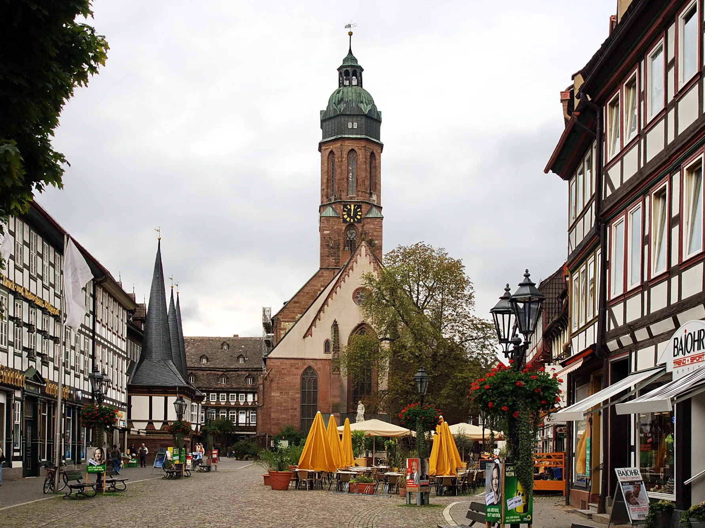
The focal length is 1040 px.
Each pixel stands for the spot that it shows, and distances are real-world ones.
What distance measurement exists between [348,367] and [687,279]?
49.0m

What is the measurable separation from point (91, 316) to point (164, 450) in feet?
30.5

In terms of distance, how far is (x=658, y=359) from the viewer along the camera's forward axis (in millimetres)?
16613

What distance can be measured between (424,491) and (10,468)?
696 inches

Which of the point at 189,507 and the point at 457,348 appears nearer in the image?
the point at 189,507

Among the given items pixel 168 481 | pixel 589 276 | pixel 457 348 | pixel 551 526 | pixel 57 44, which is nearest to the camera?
pixel 57 44

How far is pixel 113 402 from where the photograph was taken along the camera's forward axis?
5821cm

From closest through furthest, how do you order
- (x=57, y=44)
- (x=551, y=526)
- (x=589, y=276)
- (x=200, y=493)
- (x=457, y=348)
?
(x=57, y=44) → (x=551, y=526) → (x=589, y=276) → (x=200, y=493) → (x=457, y=348)

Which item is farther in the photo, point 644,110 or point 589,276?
point 589,276

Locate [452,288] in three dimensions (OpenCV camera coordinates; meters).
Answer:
(5.65, 1.40, 58.50)

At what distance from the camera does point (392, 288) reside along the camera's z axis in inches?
2307

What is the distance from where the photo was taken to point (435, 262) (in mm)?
58816

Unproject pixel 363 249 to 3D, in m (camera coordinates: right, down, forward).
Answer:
(0.86, -1.10, 78.50)

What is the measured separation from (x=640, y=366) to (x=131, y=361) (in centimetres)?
5365

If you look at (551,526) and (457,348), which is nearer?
(551,526)

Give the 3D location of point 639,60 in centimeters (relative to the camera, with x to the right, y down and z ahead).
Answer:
(507, -360, 1830)

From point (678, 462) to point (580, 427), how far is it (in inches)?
463

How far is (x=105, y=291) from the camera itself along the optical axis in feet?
180

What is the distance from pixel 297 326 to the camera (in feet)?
254

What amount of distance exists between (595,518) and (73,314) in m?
16.9

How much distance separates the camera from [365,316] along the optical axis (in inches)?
2547

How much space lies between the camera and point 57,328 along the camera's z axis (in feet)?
142

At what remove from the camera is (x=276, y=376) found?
249 ft
